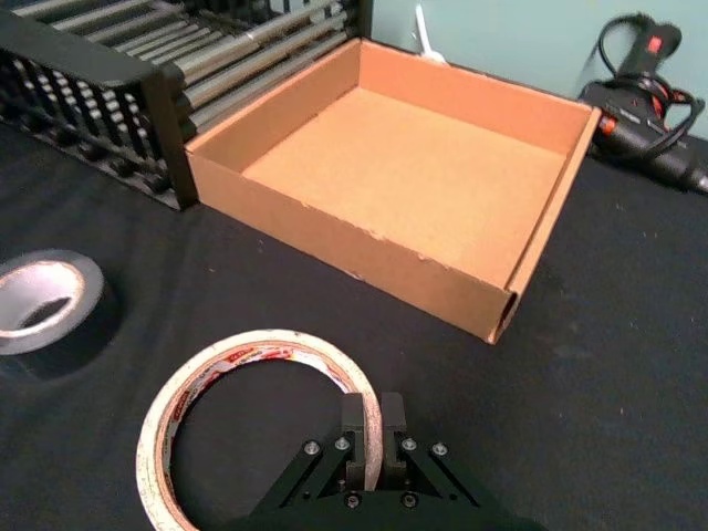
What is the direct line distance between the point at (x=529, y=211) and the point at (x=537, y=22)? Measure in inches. 8.3
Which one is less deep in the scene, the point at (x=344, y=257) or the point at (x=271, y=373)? point at (x=271, y=373)
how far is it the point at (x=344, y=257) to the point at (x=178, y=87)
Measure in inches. 5.0
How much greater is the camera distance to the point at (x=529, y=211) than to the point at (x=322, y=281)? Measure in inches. 1.7
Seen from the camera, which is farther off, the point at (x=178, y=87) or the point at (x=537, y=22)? point at (x=537, y=22)
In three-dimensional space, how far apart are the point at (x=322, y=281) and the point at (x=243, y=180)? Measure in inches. 2.7
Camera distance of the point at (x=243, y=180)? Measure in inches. 9.3
